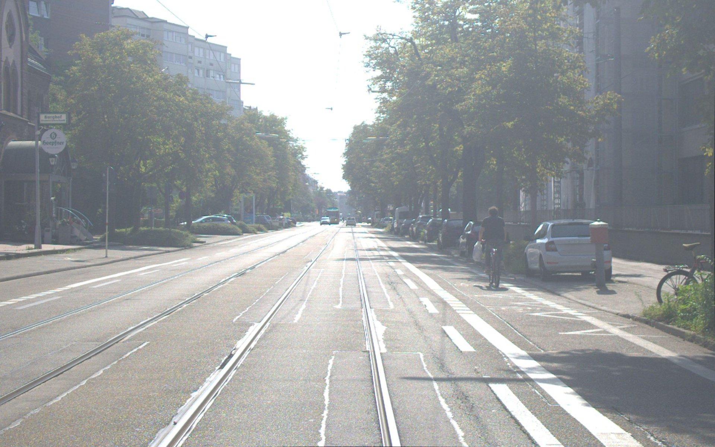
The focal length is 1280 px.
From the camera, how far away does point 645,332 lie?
1710cm

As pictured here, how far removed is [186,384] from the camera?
11402 mm

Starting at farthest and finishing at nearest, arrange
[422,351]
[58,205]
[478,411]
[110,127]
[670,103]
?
[670,103] > [110,127] > [58,205] > [422,351] > [478,411]

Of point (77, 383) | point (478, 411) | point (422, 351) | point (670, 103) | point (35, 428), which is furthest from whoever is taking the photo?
point (670, 103)

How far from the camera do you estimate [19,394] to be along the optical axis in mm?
10701

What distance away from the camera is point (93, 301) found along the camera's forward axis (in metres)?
21.5

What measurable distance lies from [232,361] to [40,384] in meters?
2.47

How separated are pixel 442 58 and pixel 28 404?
44695mm

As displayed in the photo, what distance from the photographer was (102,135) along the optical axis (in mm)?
61097

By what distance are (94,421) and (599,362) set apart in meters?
6.16

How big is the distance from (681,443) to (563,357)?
514 centimetres

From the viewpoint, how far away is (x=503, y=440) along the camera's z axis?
342 inches

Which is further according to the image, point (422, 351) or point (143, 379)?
point (422, 351)

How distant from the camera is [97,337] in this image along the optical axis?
15.6m

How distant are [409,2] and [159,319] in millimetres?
38192

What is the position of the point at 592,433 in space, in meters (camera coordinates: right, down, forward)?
(1.68, 1.51, 9.04)

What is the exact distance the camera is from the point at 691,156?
70121 millimetres

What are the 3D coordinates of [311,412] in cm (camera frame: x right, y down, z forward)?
(-34, 148, 987)

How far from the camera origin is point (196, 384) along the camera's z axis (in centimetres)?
1141

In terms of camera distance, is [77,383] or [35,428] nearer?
[35,428]

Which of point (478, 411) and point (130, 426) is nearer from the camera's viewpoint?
point (130, 426)

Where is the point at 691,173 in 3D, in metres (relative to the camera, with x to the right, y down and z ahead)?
(18.64, -2.52, 70.71)

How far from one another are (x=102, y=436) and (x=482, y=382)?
404cm
